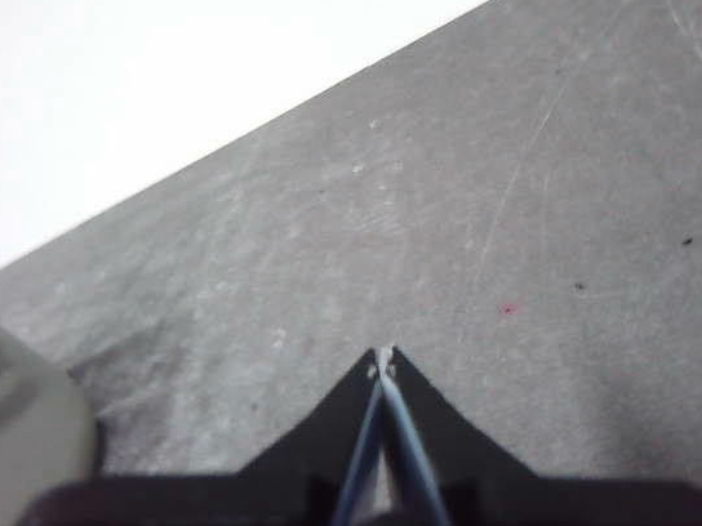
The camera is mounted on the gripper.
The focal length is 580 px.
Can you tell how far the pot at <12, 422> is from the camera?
31.7 centimetres
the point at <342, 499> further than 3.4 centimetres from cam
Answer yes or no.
Yes
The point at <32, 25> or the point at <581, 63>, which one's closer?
The point at <581, 63>
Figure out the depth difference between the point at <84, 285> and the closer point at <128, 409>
24.9 centimetres
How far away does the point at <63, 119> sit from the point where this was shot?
79.9 centimetres
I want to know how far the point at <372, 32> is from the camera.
72.2 centimetres
